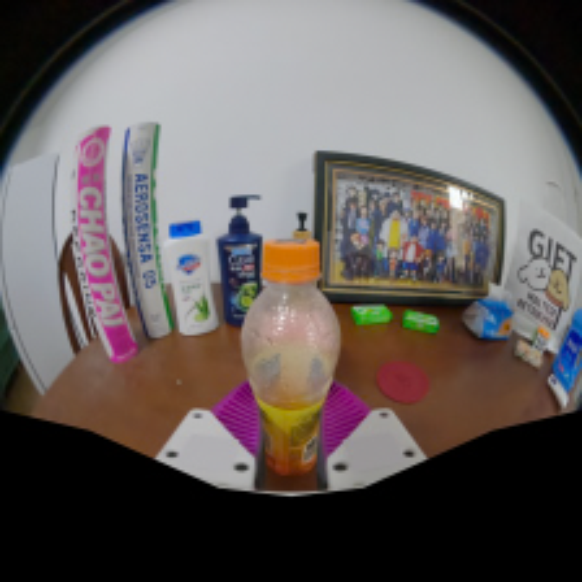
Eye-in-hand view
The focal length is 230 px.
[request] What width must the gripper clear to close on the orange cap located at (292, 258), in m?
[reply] It measures about 0.015 m.
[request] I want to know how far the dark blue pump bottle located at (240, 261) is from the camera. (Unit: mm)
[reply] The camera is 382 mm from the dark blue pump bottle located at (240, 261).
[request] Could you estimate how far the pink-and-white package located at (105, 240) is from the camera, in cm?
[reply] Roughly 24.4 cm.
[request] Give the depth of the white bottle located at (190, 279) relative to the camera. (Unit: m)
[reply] Estimated at 0.357 m.
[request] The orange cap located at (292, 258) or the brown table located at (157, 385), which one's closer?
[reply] The orange cap is the nearer one.
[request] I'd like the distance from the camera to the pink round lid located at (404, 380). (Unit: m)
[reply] The camera is 0.297 m from the pink round lid located at (404, 380).
